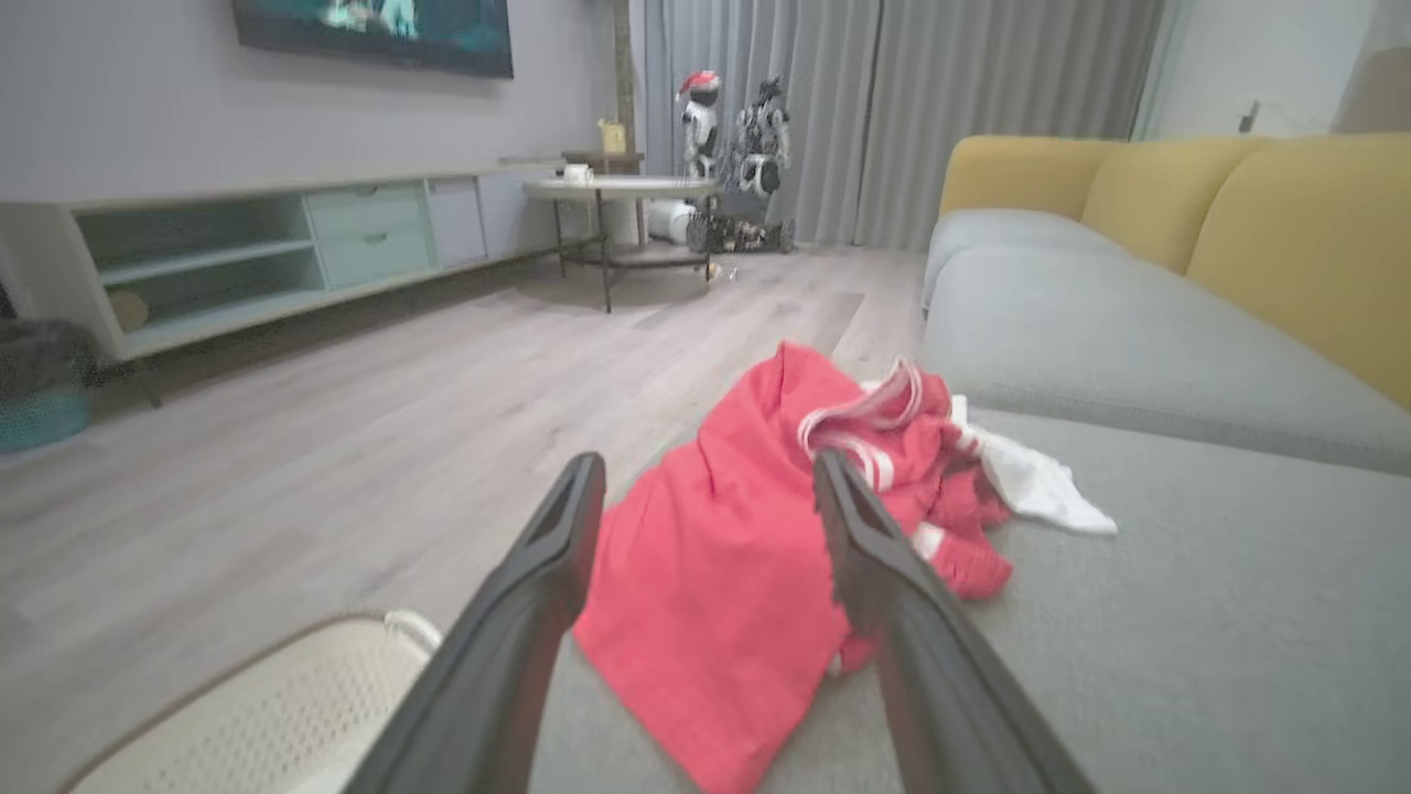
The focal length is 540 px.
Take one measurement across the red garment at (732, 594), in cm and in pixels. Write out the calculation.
Real size ≈ 23.2 cm
Edge pixels: (615, 690), (947, 420)
Apparent size = √((947 − 615)² + (690 − 420)²) = 428 px
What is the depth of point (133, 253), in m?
1.341
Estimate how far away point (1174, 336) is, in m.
0.736
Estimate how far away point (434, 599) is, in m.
0.796
